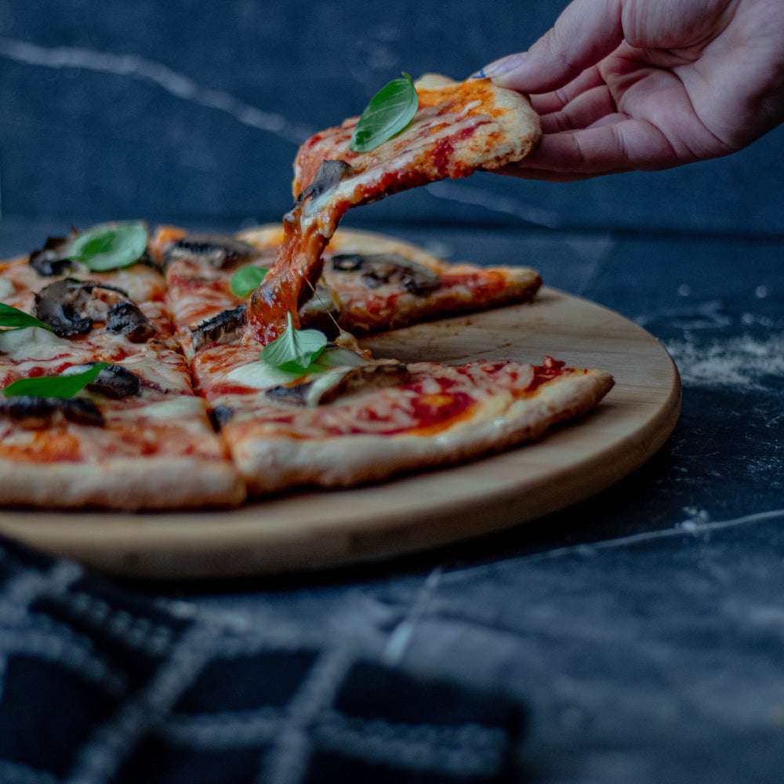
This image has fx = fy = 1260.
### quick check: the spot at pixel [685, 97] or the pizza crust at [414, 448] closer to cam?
The pizza crust at [414, 448], by the look of it.

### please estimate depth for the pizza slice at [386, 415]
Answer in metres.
Roughly 0.464 metres from the viewpoint.

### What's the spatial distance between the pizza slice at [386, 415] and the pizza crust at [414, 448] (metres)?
0.025 metres

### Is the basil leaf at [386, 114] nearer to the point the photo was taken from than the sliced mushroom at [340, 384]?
no

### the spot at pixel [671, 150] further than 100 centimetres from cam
no

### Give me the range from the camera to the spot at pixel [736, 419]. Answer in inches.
21.7 inches, roughly.

